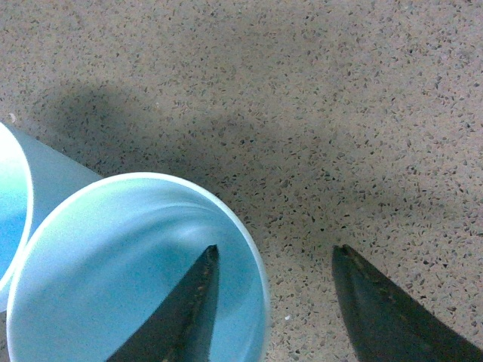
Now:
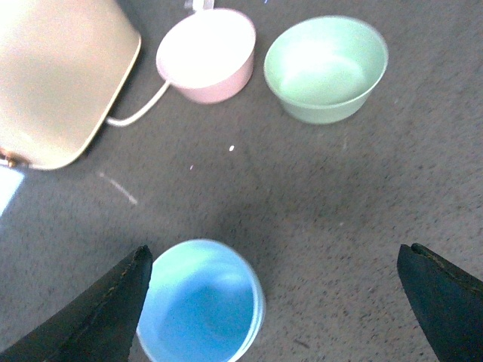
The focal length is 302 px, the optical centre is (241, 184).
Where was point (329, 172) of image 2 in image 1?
[225, 21]
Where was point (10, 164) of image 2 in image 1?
out of view
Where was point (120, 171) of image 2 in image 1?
out of view
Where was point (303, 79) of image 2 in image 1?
out of view
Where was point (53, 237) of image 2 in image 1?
out of view
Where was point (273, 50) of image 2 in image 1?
out of view
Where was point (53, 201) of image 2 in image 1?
out of view
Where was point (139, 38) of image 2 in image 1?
out of view
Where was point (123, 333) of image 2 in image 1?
on the gripper
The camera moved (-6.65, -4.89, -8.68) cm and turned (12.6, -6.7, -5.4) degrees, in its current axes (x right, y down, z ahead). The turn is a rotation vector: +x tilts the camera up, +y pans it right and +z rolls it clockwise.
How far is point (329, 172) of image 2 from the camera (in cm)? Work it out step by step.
Same point in image 1: (225, 21)
Lens distortion: small
Without the rotation = (225, 21) rotated by (-12.6, 6.7, 5.4) degrees = (271, 99)
Parallax in y = 99 - 172 = -73 px
Pixels from centre = 99 - 184 = -85 px
Depth = (focal length × move down - pixels from centre × move ahead) / parallax = (302 × (-4.89) - (-85) × (-8.68)) / (-73) = (-1476.78 - 737.8) / (-73) = -2214.58 / (-73) = 30.3 cm
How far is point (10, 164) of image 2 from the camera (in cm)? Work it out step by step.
Same point in image 1: out of view, so can't triangulate
Estimated depth ≈ 33.8 cm
